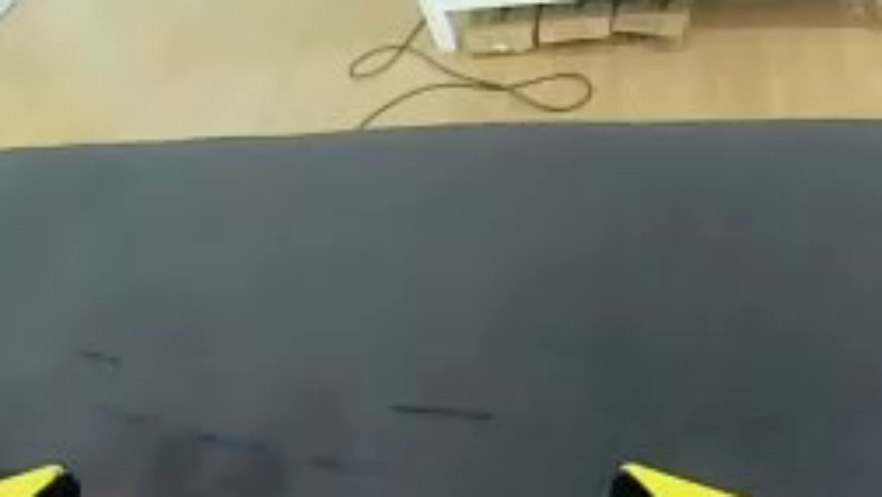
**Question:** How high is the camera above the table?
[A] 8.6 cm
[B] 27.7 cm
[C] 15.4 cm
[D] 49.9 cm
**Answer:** B

